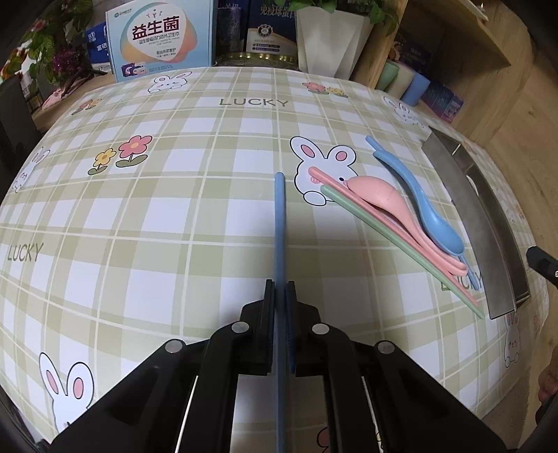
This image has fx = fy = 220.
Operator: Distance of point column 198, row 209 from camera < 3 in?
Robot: no
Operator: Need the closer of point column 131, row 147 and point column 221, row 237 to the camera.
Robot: point column 221, row 237
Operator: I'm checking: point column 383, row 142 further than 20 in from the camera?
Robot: no
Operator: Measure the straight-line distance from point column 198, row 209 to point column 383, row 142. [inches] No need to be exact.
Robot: 10 in
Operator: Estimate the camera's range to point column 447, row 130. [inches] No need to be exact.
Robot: 15 in
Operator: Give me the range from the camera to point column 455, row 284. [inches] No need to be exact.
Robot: 6 in
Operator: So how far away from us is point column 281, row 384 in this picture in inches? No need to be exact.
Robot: 4 in
